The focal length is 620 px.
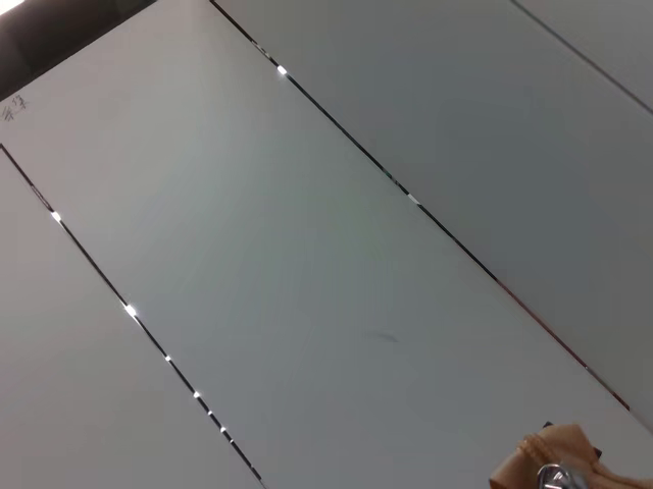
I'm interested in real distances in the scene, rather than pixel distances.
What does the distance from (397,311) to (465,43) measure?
0.37 m

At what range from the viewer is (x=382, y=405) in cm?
78.5

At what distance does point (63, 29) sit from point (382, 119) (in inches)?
96.48

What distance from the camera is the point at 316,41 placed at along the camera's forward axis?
81.8cm

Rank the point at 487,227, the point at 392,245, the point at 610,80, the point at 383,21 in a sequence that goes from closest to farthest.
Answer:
the point at 610,80 < the point at 383,21 < the point at 487,227 < the point at 392,245

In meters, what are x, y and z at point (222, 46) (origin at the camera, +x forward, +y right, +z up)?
(0.972, -0.173, 0.313)

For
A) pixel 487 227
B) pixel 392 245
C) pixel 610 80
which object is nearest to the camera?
pixel 610 80

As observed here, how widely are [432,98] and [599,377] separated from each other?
41.5 centimetres

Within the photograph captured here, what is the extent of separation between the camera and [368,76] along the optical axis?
770 millimetres

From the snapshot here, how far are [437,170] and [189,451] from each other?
467 mm

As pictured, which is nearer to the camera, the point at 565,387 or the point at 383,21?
the point at 383,21

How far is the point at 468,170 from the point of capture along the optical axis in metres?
0.73

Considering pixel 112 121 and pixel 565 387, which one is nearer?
pixel 565 387

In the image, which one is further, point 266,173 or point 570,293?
point 266,173

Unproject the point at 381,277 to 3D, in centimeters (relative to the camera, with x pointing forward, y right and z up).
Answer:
(84.4, 6.5, -4.3)

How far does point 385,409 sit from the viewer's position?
0.78 m

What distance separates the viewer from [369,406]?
30.90 inches

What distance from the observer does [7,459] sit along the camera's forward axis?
762mm

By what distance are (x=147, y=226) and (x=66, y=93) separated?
25.9cm

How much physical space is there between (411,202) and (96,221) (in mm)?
445

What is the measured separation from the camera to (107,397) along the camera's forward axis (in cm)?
78.9

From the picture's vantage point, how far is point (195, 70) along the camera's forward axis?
95.7cm

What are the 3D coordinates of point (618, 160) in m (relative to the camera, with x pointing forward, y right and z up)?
(0.535, 0.245, 0.074)
